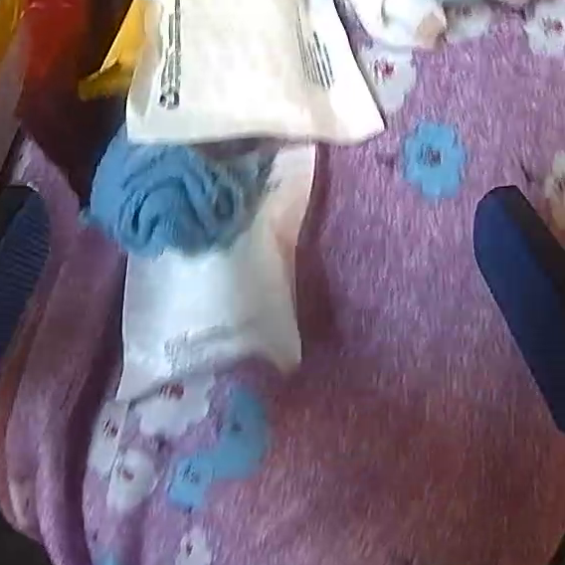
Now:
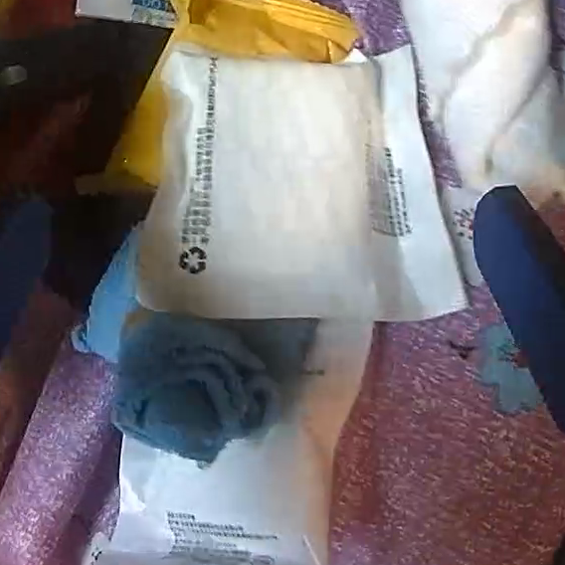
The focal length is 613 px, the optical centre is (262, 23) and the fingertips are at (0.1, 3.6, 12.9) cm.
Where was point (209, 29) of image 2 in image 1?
out of view
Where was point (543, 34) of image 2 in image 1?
out of view
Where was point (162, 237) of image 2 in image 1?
[147, 87]
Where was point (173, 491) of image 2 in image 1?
[168, 319]
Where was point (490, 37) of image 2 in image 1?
out of view
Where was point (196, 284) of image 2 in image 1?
[173, 117]
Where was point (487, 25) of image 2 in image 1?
out of view
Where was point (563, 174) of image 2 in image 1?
[443, 16]
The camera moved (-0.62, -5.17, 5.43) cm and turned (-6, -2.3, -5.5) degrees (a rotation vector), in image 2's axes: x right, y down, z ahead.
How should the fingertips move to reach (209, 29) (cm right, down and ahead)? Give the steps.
Same point in image 1: out of view, so can't triangulate
Estimated depth ≈ 19.0 cm
Right of the camera = (x - centre x) * depth / focal length = (209 - 262) * 19.0 / 613 = -1.6 cm
Down from the camera = (y - centre y) * depth / focal length = (29 - 23) * 19.0 / 613 = 0.2 cm
Offset = (right, down, depth) - fingertips = (-1.6, 0.2, 19.0) - (0.1, 3.6, 12.9) = (-1.7, -3.4, 6.1) cm
Would the fingertips close on that exact spot? no
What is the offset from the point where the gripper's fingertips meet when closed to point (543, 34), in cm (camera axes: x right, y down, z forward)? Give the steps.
Same point in image 1: out of view, so can't triangulate
Estimated depth ≈ 13.1 cm
Right of the camera ≈ 6.5 cm
Down from the camera ≈ 0.2 cm
Offset = (right, down, depth) - fingertips = (6.5, 0.2, 13.1) - (0.1, 3.6, 12.9) = (6.4, -3.4, 0.2) cm
Would the fingertips close on that exact spot? no
